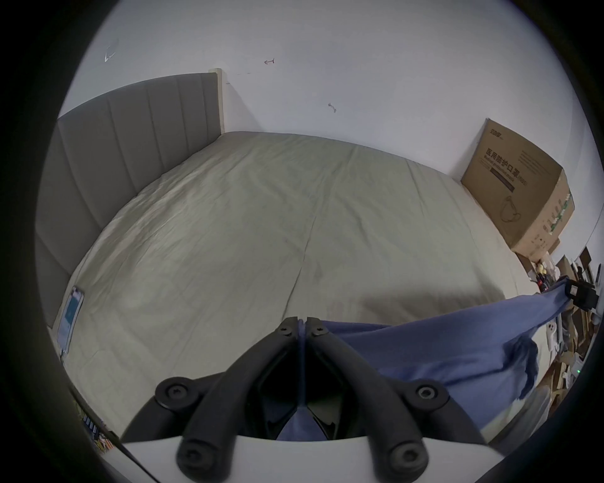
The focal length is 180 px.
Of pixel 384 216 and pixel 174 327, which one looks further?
pixel 384 216

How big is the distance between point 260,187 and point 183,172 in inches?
12.15

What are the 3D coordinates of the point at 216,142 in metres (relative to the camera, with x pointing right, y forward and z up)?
(-0.408, 0.703, 0.477)

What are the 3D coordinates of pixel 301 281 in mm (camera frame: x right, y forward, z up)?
(-1, 267, -60)

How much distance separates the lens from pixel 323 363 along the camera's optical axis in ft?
0.224

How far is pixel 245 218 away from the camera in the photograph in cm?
34.8

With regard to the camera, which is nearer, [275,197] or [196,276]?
[196,276]

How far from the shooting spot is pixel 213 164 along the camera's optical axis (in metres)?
0.518

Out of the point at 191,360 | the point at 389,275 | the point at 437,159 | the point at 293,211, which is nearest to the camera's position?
the point at 191,360

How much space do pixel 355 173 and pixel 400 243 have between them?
1.006 ft

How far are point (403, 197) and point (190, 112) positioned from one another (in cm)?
85.9

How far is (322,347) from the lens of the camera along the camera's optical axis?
75mm

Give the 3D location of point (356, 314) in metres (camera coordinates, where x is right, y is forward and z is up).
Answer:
(0.078, 0.236, -0.105)

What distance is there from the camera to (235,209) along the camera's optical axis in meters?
0.364

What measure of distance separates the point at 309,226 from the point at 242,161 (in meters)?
0.372

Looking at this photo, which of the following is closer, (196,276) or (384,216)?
(196,276)

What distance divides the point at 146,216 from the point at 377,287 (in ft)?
1.709

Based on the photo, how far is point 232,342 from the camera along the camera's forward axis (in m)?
0.194

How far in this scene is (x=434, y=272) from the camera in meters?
0.300

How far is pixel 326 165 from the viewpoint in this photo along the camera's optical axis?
557 mm

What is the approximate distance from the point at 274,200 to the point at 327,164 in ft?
0.921

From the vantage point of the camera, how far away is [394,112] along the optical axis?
2.182 ft

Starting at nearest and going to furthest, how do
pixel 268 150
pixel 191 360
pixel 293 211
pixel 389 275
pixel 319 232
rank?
1. pixel 191 360
2. pixel 389 275
3. pixel 319 232
4. pixel 293 211
5. pixel 268 150
